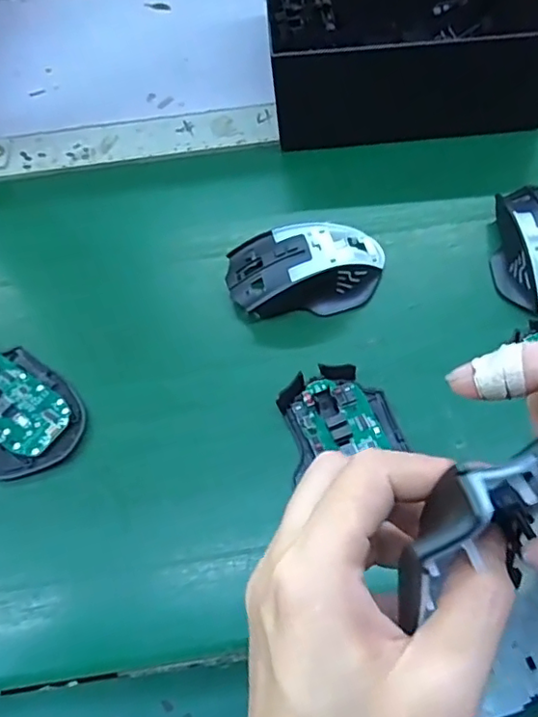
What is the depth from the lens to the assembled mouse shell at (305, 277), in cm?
42.1
